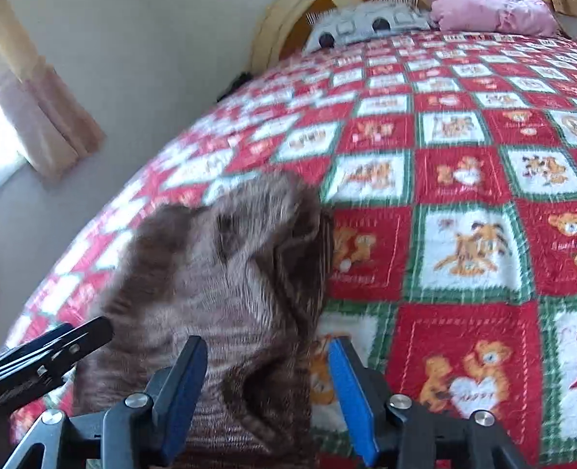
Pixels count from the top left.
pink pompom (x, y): Not in view
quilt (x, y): column 482, row 223
